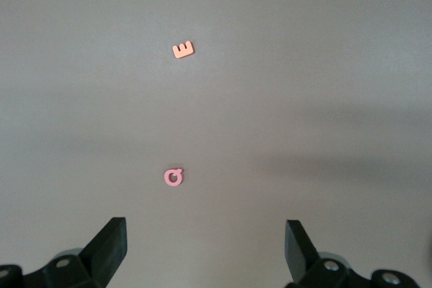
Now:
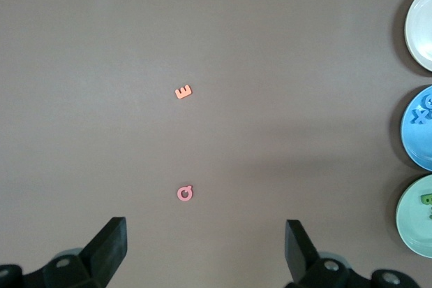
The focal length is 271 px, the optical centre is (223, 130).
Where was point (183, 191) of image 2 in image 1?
[171, 175]
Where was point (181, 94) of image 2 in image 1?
[179, 53]
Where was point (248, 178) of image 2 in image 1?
[253, 171]
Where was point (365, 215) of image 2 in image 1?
[402, 242]
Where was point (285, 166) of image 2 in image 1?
[303, 163]
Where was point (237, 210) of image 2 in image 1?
[235, 207]
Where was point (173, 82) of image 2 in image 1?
[171, 36]
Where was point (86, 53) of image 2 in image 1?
out of view
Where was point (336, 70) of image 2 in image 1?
[398, 40]
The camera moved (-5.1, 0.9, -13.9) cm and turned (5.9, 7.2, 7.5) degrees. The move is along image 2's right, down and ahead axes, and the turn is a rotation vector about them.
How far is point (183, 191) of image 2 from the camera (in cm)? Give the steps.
In image 1: (171, 175)
Lens distortion: small
Corrected for the turn = (171, 175) rotated by (-5.9, -7.2, -7.5) degrees = (142, 215)
Disparity in x = 142 - 183 = -41 px
Pixels from centre = 142 - 223 = -81 px
Depth = (focal length * move right - pixels from centre * move ahead) / disparity = (271 * (-5.1) - (-81) * (-13.9)) / (-41) = (-1382.1 - 1125.9) / (-41) = -2508 / (-41) = 61.2 cm
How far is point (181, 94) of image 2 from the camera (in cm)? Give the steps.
In image 1: (179, 53)
Lens distortion: small
Corrected for the turn = (179, 53) rotated by (-5.9, -7.2, -7.5) degrees = (137, 89)
Disparity in x = 137 - 181 = -44 px
Pixels from centre = 137 - 223 = -86 px
Depth = (focal length * move right - pixels from centre * move ahead) / disparity = (271 * (-5.1) - (-86) * (-13.9)) / (-44) = (-1382.1 - 1195.4) / (-44) = -2577.5 / (-44) = 58.6 cm
